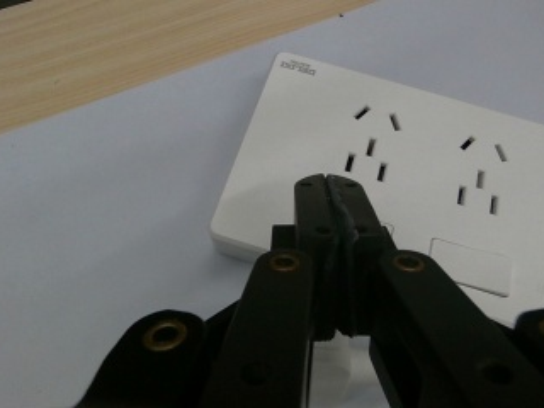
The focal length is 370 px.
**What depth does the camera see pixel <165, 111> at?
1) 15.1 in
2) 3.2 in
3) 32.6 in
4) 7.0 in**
4)

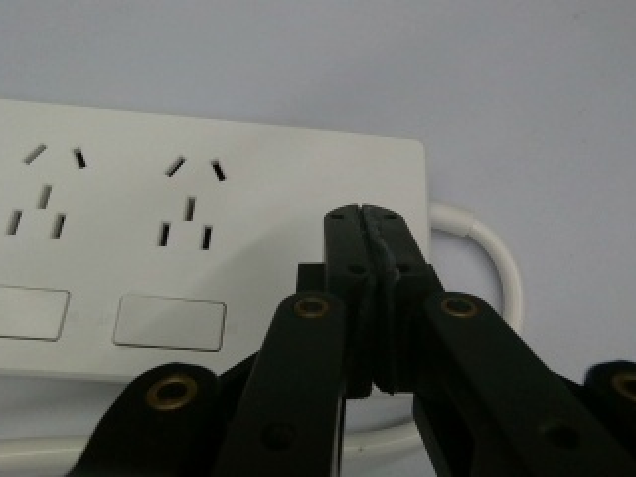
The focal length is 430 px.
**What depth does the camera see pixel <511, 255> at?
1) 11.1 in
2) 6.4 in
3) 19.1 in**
2)

